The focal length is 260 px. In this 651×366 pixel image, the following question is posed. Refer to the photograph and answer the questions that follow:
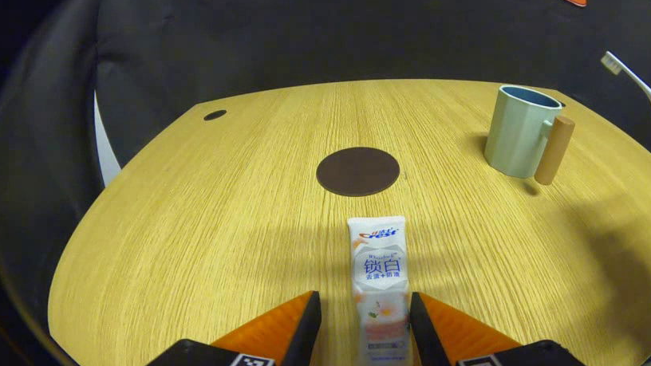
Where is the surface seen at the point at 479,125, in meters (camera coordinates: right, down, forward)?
(0.243, -0.108, 0.347)

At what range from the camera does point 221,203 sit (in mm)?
277

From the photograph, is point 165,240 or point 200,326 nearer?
point 200,326

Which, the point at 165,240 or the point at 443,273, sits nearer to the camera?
the point at 443,273

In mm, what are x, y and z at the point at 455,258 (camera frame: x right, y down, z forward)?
(101, 69, 175)

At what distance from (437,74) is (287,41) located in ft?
1.33

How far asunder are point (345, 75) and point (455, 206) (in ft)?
1.74

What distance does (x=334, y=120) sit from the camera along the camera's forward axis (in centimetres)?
41.5

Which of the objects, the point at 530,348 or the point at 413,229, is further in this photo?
the point at 413,229

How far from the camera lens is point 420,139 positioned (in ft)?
1.08

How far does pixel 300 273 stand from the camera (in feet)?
0.62

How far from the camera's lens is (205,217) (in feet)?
0.86

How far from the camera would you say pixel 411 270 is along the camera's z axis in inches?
6.91

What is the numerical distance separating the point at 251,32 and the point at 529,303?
0.74 meters

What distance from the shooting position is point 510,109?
204 millimetres

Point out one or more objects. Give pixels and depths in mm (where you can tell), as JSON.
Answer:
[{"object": "dark round coaster", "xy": [358, 171], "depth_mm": 288}, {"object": "white toothpaste tube", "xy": [378, 277]}, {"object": "pale green cup", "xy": [520, 130], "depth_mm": 205}, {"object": "toothbrush", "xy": [641, 84]}]

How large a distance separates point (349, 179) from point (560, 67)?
0.84 meters

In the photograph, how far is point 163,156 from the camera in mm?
423
